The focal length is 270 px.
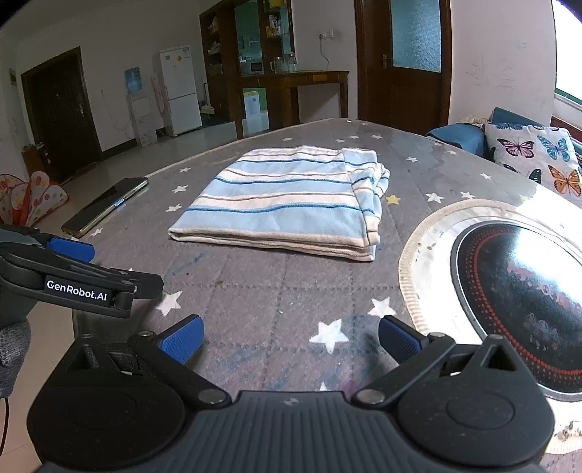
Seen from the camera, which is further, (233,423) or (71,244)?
(71,244)

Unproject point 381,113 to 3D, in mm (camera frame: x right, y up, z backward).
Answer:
(847, 1324, -2222)

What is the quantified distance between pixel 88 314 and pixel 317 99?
2.81m

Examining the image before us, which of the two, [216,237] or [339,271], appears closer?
[339,271]

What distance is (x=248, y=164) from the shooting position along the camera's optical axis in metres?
0.35

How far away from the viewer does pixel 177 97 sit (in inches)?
126.65

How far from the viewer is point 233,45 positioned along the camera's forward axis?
3.25 meters

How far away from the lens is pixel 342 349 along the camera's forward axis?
160 mm

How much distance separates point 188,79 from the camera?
318.9cm

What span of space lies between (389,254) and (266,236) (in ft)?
0.35

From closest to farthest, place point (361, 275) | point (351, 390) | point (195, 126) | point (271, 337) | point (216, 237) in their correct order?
point (351, 390) → point (271, 337) → point (361, 275) → point (216, 237) → point (195, 126)

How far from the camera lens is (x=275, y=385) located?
0.14 m

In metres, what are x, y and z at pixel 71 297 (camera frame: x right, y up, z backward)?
(-0.108, -0.022, -0.098)

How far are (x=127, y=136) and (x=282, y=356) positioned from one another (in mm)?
4493

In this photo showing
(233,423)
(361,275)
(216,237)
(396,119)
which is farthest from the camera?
(396,119)

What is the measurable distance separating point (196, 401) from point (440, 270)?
0.22 meters

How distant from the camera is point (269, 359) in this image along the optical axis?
15.7cm

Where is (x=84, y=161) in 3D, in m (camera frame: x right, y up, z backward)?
(-3.140, 1.387, -3.022)

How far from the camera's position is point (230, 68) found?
3.45 m

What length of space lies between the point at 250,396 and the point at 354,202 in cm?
20.8

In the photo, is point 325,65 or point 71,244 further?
point 325,65

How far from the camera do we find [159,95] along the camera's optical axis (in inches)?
126.81

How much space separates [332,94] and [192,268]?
261.1cm
